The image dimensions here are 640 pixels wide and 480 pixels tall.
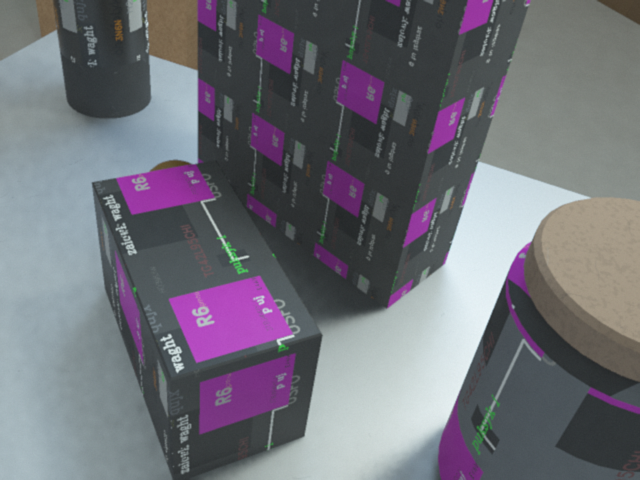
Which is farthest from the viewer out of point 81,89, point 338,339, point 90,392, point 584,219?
point 81,89

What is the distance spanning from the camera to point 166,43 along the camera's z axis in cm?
220.7

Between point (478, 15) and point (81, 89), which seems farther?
point (81, 89)

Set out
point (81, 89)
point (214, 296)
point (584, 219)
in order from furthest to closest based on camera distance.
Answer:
point (81, 89), point (214, 296), point (584, 219)

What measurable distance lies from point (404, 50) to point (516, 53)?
2.717 meters

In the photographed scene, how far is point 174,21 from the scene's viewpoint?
7.044ft

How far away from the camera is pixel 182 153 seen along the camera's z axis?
0.475 metres

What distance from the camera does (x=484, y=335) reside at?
0.881 ft

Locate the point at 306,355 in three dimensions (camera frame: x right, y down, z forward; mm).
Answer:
(-5, 46, 279)

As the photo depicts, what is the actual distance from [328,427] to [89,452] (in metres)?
0.106

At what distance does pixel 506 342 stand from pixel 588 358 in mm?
32

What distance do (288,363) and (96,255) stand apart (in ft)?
0.548

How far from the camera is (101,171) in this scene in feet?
1.477

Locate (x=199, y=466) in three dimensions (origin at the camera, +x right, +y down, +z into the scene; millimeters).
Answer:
(-51, 96, 297)

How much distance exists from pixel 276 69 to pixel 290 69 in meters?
0.011

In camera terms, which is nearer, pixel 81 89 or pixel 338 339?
pixel 338 339

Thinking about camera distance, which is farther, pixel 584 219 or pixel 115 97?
pixel 115 97

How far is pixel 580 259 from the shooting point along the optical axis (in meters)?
0.229

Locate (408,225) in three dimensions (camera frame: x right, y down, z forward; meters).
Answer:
(0.044, -0.007, 0.348)

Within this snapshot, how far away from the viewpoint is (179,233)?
0.307 m

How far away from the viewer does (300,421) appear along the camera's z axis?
310 mm

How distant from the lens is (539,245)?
0.765 ft

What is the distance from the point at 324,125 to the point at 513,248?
0.158m
